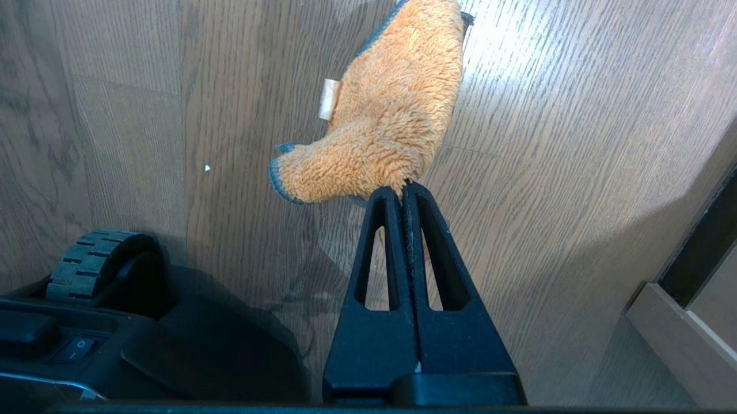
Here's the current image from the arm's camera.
* **camera depth of the surface at (502, 165):** 476 mm
* **the surface at (206, 26) to the surface at (462, 215) straight line:** 393 mm
* **distance camera to the surface at (216, 97):** 456 mm
* **the surface at (253, 374) to the surface at (690, 318) dist:** 586 mm
* **sensor-to-surface at (462, 215) distance:** 512 mm
